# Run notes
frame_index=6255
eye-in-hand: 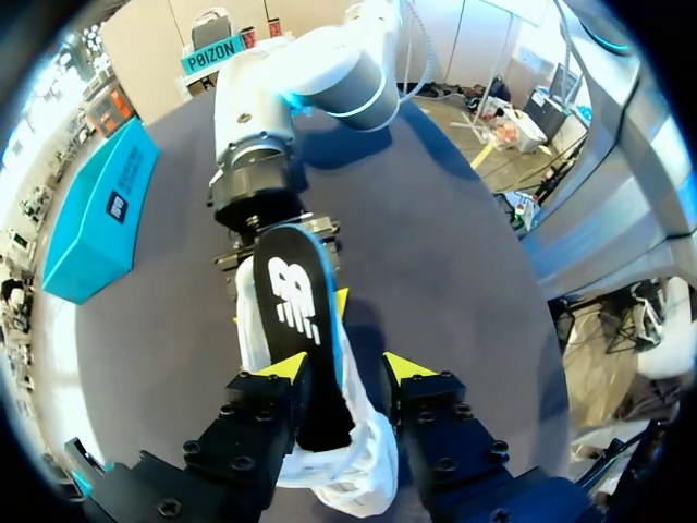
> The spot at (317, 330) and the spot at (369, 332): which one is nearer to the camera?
Going with the spot at (317, 330).
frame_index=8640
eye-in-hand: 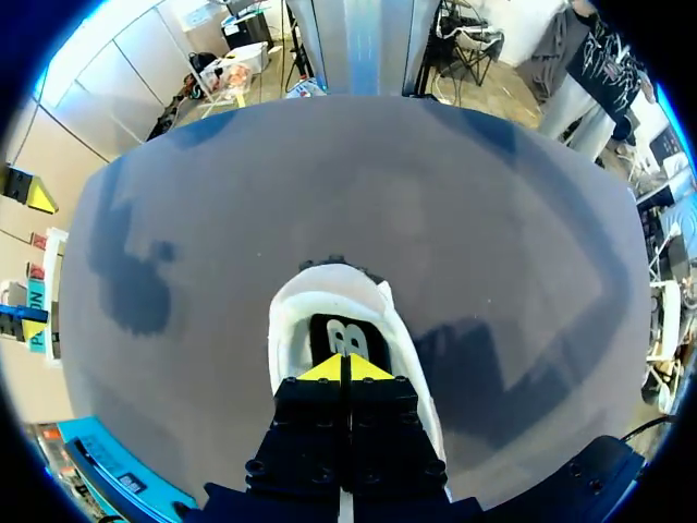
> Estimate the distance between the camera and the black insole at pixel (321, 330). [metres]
0.125 meters from the camera.
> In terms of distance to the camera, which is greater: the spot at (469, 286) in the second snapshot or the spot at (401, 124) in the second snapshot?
Probably the spot at (401, 124) in the second snapshot.
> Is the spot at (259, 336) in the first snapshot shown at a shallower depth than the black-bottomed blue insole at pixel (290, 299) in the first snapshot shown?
No.
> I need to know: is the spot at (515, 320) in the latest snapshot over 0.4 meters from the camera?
No.
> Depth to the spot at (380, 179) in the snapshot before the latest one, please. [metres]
Looks like 0.324 meters.
